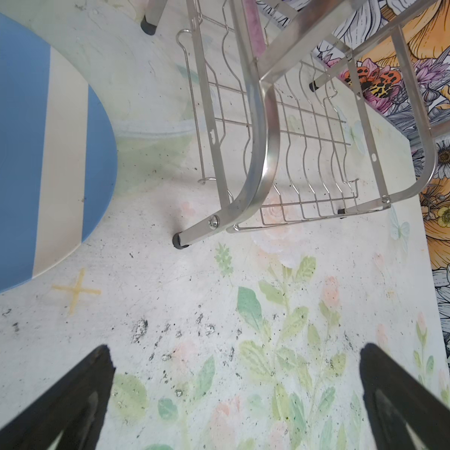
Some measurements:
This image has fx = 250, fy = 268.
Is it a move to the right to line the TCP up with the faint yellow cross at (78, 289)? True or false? False
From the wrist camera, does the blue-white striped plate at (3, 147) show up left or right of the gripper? Left
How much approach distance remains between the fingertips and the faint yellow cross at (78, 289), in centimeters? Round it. 9 cm
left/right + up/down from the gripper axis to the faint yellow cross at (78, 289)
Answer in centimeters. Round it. 13 cm to the left, then 5 cm down
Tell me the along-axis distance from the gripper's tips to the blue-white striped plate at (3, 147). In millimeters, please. 126 mm
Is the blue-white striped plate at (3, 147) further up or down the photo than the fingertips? Up
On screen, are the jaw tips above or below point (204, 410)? Above
